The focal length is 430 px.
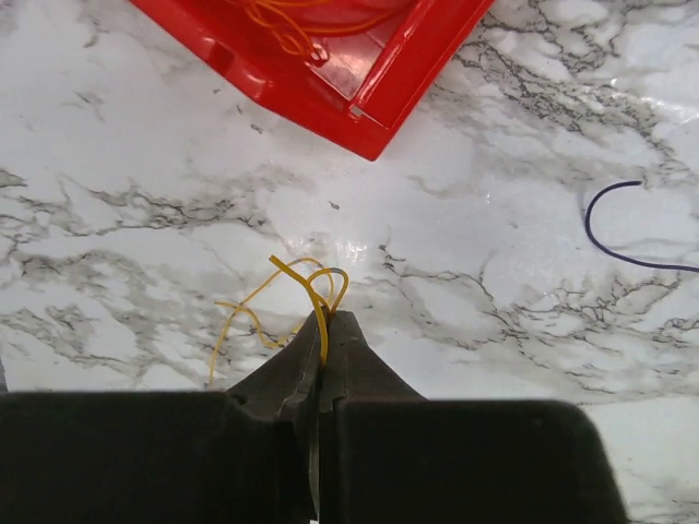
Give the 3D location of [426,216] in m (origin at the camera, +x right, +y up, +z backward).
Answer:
(0.037, 0.025, -0.216)

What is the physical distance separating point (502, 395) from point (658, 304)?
9.3 cm

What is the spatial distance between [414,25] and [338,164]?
7.8cm

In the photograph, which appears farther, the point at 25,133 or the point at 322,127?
the point at 25,133

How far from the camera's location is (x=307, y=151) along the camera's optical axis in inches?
8.37

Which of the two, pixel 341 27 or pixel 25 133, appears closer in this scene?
pixel 341 27

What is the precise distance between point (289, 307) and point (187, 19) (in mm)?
153

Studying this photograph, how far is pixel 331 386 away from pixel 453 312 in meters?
0.161

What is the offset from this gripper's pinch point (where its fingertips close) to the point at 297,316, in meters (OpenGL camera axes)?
(-0.025, -0.009, -0.096)

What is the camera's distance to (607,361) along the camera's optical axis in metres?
0.229

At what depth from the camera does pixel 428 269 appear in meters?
0.225

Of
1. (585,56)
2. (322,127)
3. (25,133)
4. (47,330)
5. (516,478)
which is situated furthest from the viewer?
(47,330)

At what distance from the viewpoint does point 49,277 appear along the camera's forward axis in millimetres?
260

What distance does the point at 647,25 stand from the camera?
0.176 meters

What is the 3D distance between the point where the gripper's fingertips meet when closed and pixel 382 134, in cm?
7.7

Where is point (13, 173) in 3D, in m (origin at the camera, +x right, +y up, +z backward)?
(-0.192, 0.053, -0.239)

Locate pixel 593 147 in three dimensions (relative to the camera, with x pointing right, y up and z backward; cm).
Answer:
(11.0, 5.5, -19.4)

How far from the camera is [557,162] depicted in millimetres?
198

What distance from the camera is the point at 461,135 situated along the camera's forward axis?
0.200 m

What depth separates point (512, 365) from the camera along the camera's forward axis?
23.7 cm

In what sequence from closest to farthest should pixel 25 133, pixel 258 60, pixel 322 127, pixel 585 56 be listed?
pixel 258 60
pixel 322 127
pixel 585 56
pixel 25 133

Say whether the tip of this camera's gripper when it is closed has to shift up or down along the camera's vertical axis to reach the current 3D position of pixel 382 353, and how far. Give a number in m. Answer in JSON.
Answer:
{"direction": "down", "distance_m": 0.031}

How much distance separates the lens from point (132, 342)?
268 millimetres

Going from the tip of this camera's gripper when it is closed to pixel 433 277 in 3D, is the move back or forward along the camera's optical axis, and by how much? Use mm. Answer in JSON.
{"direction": "forward", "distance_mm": 77}

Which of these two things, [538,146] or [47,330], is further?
[47,330]

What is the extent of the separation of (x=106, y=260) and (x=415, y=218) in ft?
0.595

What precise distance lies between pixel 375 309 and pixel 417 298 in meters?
0.024
